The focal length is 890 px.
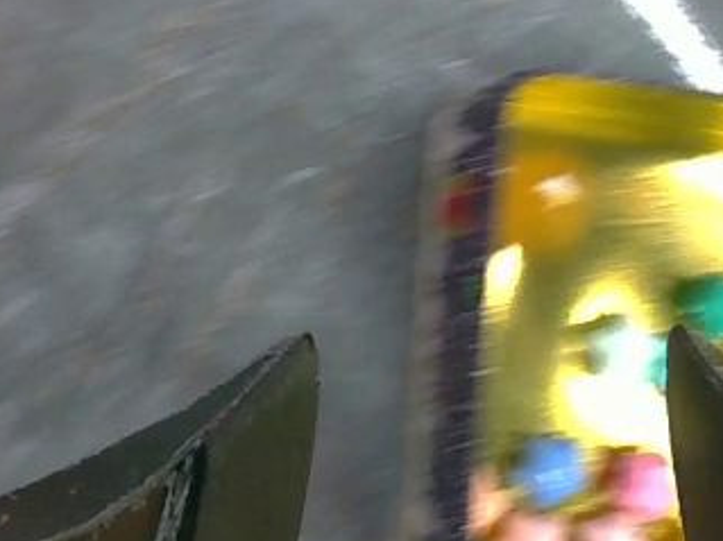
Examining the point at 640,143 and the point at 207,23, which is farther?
the point at 640,143

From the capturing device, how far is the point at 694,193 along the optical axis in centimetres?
29.7

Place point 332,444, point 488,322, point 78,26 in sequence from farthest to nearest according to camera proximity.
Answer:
1. point 332,444
2. point 78,26
3. point 488,322

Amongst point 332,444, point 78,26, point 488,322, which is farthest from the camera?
point 332,444

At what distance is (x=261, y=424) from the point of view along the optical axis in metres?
0.117

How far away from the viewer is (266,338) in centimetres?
27.2

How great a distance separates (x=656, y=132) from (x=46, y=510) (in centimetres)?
25.4

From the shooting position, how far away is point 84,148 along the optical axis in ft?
0.848

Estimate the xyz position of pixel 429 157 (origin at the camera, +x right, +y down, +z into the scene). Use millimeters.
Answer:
(22, -36, 281)

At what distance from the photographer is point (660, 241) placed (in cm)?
29.4

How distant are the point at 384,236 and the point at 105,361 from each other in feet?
0.286

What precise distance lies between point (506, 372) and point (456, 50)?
0.343ft

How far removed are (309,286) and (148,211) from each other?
51 millimetres

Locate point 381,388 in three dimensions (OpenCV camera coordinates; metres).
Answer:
(0.007, 0.037, 0.280)

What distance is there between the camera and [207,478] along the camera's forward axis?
0.097 metres

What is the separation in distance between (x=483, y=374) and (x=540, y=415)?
6.4 cm

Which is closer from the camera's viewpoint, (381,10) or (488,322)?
(488,322)

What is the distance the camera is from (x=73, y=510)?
0.277ft

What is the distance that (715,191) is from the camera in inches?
11.77

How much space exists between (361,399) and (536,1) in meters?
0.142

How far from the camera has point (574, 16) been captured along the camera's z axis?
291 millimetres

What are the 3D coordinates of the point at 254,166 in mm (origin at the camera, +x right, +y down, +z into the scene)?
(-30, -31, 269)

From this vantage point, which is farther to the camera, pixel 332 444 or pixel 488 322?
pixel 332 444
